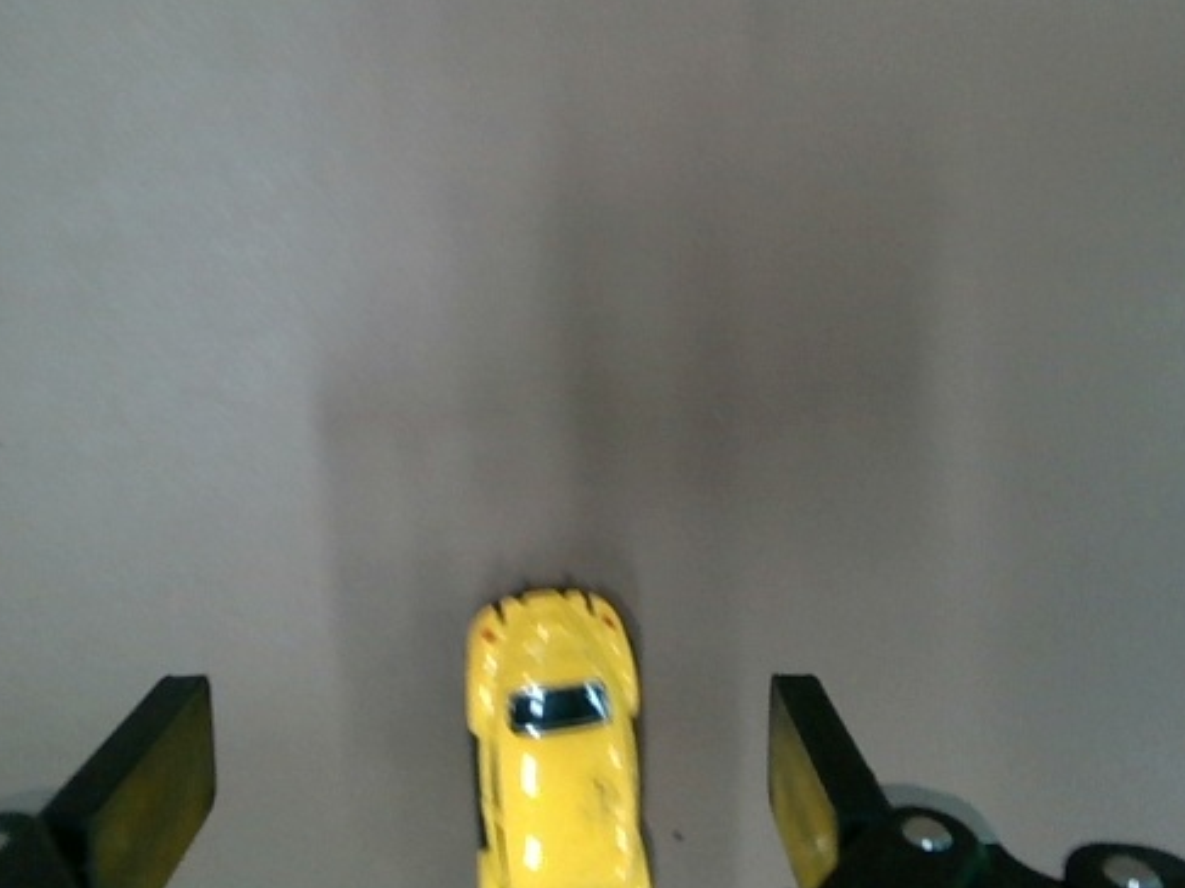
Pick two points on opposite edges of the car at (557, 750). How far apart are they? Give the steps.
Actual size ≈ 4.0 cm
Endpoints: (475, 756), (638, 746)
Size in the image = sqrt((638 - 475)^2 + (756 - 746)^2) = 163 px
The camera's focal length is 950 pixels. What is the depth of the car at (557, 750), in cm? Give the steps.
Distance from the camera = focal length * actual size / size in the image = 950 * 4.0 / 163 = 23.3 cm
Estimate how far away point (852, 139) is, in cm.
24.7
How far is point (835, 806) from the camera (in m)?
0.113
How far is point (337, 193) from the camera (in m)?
0.233
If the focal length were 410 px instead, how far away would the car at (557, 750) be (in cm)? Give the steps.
Distance from the camera = focal length * actual size / size in the image = 410 * 4.0 / 163 = 10.1 cm
